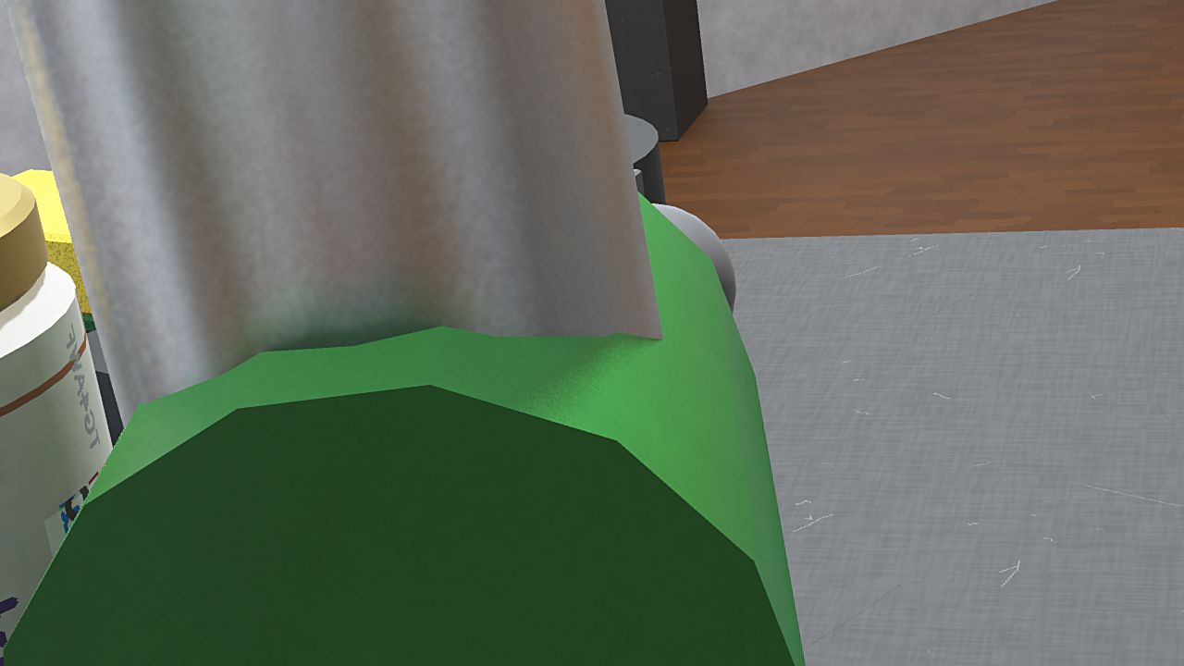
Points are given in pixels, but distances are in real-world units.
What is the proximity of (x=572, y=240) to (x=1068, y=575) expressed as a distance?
0.237 metres

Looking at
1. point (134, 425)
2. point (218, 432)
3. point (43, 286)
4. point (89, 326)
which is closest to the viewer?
point (218, 432)

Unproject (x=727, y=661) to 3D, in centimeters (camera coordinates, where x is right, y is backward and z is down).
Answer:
(1.6, -24.5, 3.9)

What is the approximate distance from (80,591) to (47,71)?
6.3 centimetres

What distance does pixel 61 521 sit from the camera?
36.5 centimetres

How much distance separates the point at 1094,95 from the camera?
11.287 ft

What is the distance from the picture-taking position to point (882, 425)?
545 mm

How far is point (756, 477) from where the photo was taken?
0.924 feet

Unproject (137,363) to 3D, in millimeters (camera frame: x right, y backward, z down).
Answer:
(-58, -262, 4)

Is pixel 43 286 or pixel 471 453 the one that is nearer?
pixel 471 453

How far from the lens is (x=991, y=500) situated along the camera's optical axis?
496 millimetres

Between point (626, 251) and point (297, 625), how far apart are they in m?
0.066

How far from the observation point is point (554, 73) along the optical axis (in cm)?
25.1

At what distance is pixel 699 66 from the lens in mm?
3634

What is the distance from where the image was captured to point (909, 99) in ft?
11.689

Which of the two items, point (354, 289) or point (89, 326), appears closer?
point (354, 289)

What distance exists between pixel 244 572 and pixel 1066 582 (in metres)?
0.260

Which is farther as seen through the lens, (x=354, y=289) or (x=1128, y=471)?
(x=1128, y=471)

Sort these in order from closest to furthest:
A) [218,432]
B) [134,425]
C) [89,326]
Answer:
[218,432] < [134,425] < [89,326]

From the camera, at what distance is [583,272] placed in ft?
0.853

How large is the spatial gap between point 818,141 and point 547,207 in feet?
10.420

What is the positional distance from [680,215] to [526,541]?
349 mm

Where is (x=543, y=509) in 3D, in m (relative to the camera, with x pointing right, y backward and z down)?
(-0.006, -0.238, 0.020)
